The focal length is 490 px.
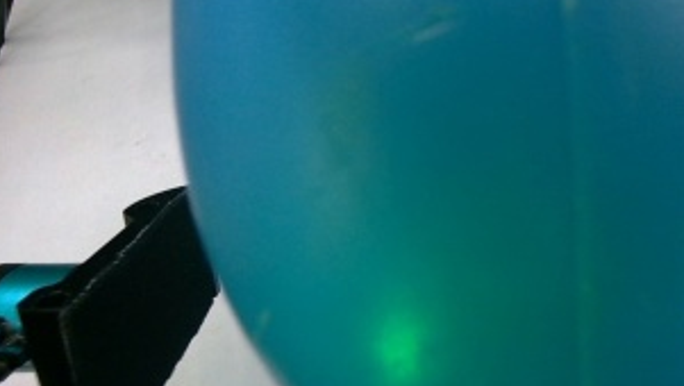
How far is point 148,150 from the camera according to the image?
0.264 metres

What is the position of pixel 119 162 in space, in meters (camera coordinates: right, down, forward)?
(-0.113, -0.016, 0.263)

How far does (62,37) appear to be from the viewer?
1.165 feet

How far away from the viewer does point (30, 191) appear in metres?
0.260

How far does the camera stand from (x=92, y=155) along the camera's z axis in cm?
27.0

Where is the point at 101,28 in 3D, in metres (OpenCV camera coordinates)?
(-0.167, -0.115, 0.355)

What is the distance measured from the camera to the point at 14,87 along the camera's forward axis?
0.323 meters

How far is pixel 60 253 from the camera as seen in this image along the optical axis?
231mm

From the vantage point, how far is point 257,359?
7.26 inches

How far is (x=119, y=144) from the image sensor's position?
0.271 m

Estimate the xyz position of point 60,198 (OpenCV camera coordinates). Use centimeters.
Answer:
(-13.6, 0.2, 25.3)

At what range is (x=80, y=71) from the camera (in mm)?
324
